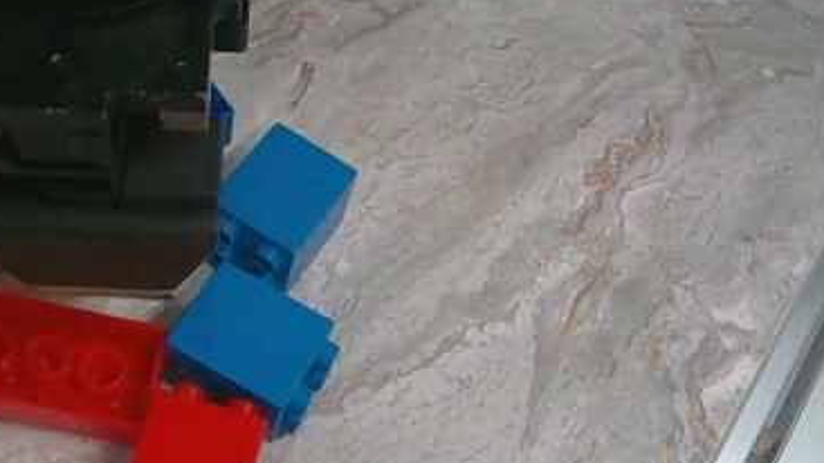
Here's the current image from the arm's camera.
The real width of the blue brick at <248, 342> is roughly 4.5 centimeters.
